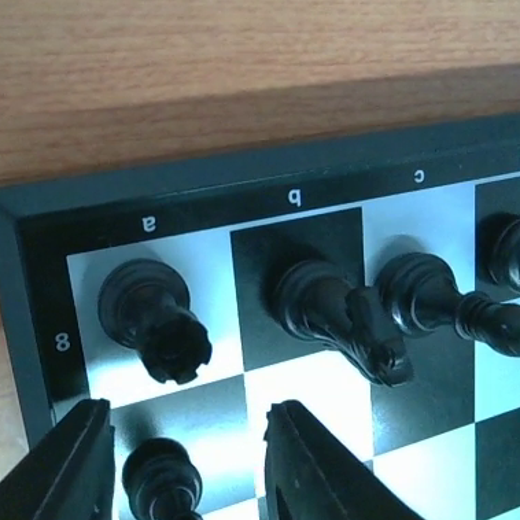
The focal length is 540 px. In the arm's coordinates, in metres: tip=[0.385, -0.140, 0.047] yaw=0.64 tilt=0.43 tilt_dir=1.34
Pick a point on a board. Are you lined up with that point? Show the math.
Board: pixel (504, 447)
Where the gripper would land: (164, 394)
Error right in the image ~ 0.096 m
Error up in the image ~ -0.030 m
Image right, in the arm's axes = (cos(yaw), sin(yaw)) = (cos(0.64), sin(0.64)) = (0.802, 0.597)
Image up, in the arm's axes = (-sin(yaw), cos(yaw)) = (-0.597, 0.802)
Move = error right * image right + error up * image up = 0.096 * (0.802, 0.597) + (-0.030) * (-0.597, 0.802) = (0.095, 0.033) m
Goal = tip + move = (0.385, -0.140) + (0.095, 0.033) = (0.480, -0.107) m
Distance to move = sqrt(0.095**2 + 0.033**2) = 0.101 m
Lined up (within 0.02 m)? 0.101 >= 0.02, so no
